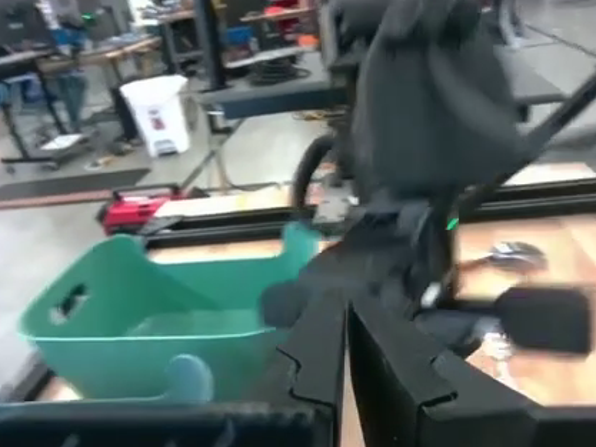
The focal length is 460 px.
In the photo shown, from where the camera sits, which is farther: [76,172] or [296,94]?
[76,172]

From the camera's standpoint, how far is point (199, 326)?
0.55 metres

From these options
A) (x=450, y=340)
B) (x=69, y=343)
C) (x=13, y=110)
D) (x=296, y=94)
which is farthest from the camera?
(x=13, y=110)

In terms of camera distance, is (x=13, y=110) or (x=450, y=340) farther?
(x=13, y=110)

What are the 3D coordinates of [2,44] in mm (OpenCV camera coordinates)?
(-2496, -1508, 3909)

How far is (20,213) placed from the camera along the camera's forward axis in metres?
3.39

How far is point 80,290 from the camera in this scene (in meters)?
0.52

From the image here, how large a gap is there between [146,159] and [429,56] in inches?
159.25

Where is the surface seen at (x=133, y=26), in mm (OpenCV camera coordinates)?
(-1798, -2158, 5078)

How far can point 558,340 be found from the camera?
200mm

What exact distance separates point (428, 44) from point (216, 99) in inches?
37.31

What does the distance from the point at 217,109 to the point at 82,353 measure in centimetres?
79.3

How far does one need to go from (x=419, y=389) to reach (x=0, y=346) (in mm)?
2444

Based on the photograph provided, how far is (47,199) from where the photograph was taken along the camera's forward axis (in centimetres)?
351.6

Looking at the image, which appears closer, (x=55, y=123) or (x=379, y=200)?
(x=379, y=200)

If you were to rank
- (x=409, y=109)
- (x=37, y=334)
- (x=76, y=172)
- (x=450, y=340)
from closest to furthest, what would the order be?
(x=409, y=109), (x=450, y=340), (x=37, y=334), (x=76, y=172)

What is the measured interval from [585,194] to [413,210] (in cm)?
55.6

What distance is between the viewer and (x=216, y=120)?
113.8 centimetres

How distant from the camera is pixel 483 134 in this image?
174mm

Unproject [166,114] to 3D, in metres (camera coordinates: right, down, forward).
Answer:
(-1.057, -0.874, 3.740)

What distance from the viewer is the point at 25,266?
2674mm

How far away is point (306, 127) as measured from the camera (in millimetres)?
4119

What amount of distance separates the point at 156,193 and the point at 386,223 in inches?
82.28
